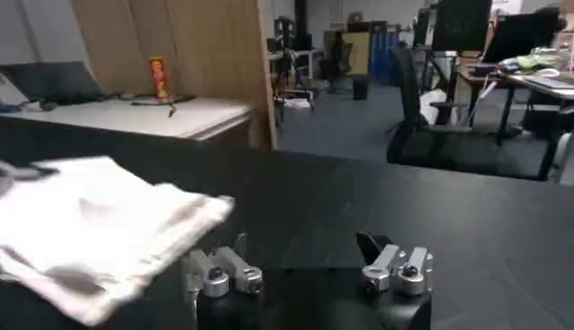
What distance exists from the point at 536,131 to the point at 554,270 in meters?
3.849

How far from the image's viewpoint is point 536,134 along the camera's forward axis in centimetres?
323.1

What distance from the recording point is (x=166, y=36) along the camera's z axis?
1637mm

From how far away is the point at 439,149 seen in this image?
145.8cm

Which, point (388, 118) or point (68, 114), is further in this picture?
point (388, 118)

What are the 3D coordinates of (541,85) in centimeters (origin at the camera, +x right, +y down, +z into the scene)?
(130.3, -42.9, 149.2)

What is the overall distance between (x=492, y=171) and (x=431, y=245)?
55.19 inches

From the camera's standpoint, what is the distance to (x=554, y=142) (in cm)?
201.5

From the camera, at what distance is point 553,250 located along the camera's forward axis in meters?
0.370

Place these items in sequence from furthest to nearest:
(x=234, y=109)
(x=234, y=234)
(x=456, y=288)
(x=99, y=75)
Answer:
(x=99, y=75)
(x=234, y=109)
(x=234, y=234)
(x=456, y=288)

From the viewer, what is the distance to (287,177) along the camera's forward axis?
608mm

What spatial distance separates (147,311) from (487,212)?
1.618 feet

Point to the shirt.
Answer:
[91,220]

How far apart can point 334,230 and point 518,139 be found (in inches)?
145.26

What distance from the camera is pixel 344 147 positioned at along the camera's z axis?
3181 mm

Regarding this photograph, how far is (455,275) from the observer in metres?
0.340

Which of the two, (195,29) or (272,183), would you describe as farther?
(195,29)

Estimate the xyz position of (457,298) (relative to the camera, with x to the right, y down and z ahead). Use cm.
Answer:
(18.2, 13.9, 31.1)
